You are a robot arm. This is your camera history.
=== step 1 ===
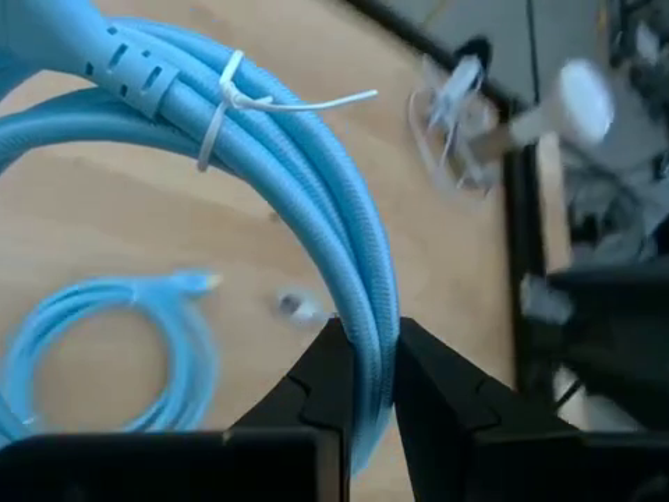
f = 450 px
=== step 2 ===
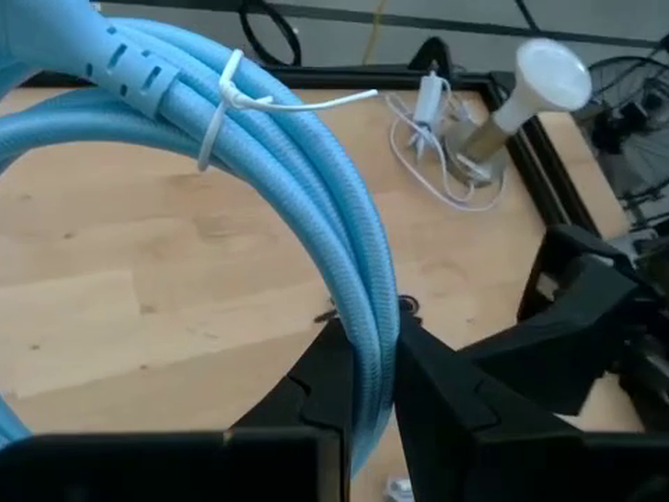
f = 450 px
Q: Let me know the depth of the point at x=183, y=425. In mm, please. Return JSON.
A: {"estimate_mm": 372}
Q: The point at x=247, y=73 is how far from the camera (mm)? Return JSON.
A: {"estimate_mm": 81}
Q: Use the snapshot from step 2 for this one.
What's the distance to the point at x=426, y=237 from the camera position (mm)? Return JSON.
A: {"estimate_mm": 550}
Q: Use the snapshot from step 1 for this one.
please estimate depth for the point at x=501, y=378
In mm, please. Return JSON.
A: {"estimate_mm": 566}
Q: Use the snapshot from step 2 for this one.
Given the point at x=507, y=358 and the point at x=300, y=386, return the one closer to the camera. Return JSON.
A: {"estimate": "point at x=300, y=386"}
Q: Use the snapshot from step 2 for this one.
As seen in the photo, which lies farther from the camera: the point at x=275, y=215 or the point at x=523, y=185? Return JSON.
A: {"estimate": "point at x=523, y=185"}
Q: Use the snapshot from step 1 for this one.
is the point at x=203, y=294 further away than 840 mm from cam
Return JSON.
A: {"estimate": false}
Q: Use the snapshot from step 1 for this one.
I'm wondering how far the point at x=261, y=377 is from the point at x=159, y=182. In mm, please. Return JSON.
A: {"estimate_mm": 181}
